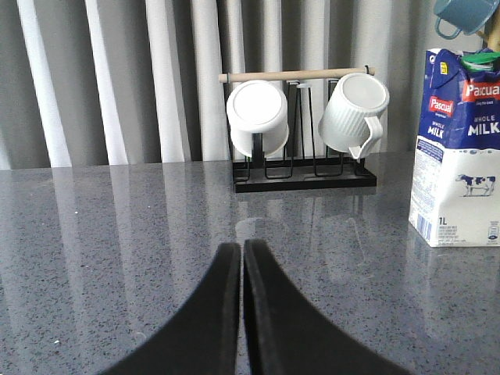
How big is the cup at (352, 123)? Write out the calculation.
Actual size: about 11.7 cm
Edge pixels: (340, 151), (374, 77)
Apparent size = sqrt((374 - 340)^2 + (151 - 77)^2) = 81 px
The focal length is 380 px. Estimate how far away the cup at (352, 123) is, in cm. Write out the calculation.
Depth = focal length * actual size / apparent size = 380 * 11.7 / 81 = 54.9 cm
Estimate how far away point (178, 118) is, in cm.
74.9
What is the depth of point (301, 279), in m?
0.362
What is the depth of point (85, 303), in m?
0.341
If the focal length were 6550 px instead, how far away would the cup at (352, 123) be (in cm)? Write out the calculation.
Depth = focal length * actual size / apparent size = 6550 * 11.7 / 81 = 946.1 cm
